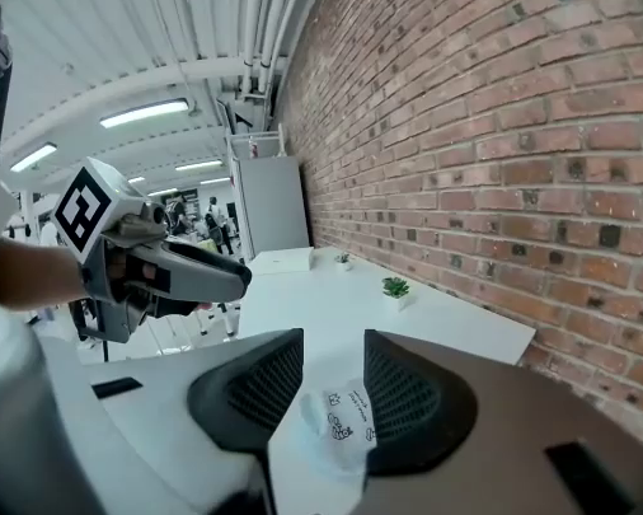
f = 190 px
Pixel [285, 158] is more remote from the camera than pixel [355, 224] by 0.51 m.
Checking pixel [192, 163] against pixel [445, 254], the farther from the camera turns out to be pixel [192, 163].
The range from the camera to pixel [195, 177] is 3.94 m.
Seen from the camera, pixel [493, 356] lies at a depth of 0.28 m.
Pixel [253, 159] has a depth from the camera of 1.44 m.
The real-world distance between pixel [285, 158] and pixel [355, 224] is approximately 0.99 m.
Pixel [445, 254] and pixel [192, 163] sit about 5.35 m from each other.
